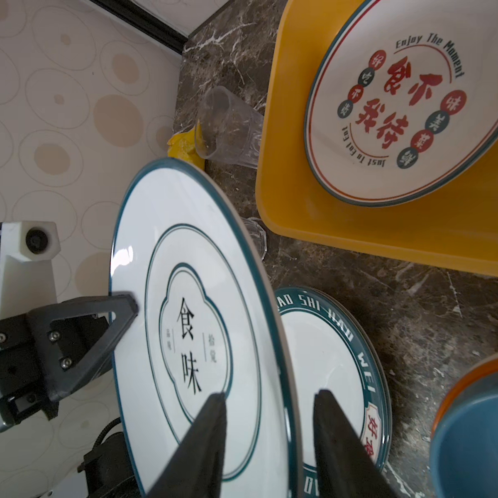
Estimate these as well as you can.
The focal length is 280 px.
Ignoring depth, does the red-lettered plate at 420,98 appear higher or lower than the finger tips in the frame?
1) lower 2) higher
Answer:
2)
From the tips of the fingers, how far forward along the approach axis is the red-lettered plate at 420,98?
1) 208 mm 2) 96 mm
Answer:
1)
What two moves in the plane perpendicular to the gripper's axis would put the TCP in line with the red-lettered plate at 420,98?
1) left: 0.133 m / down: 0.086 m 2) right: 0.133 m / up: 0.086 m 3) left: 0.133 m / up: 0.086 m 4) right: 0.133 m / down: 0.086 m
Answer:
2)
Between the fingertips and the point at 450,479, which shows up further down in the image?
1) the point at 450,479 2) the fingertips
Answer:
1)
